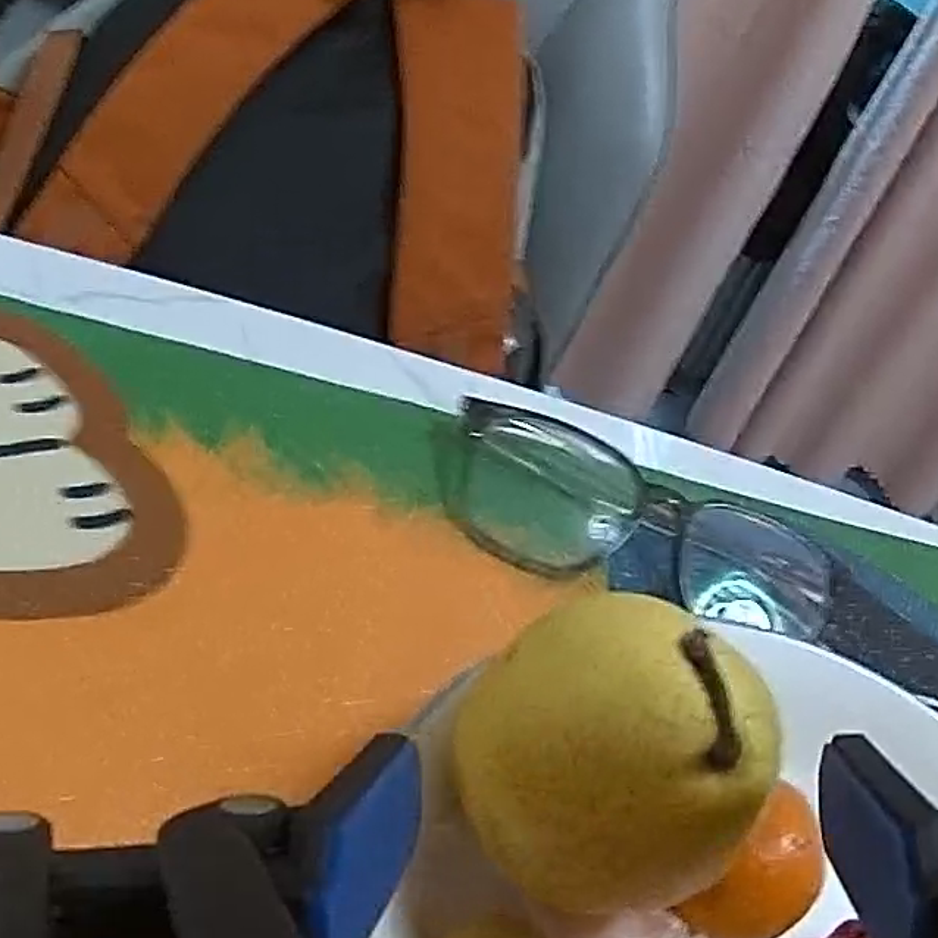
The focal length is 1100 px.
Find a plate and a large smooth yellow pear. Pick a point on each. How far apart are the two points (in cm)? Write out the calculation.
Plate: at (825, 694), depth ≈ 28.5 cm
Large smooth yellow pear: at (621, 740), depth ≈ 16.7 cm
Difference across the image ≈ 5.6 cm
Depth difference = 28.5 - 16.7 = 11.8 cm
Total distance = √(difference across the image² + depth difference²) = √(5.6² + 11.8²) = 13.1 cm
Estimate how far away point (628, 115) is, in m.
0.634
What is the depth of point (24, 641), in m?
0.231
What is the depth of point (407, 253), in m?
0.555
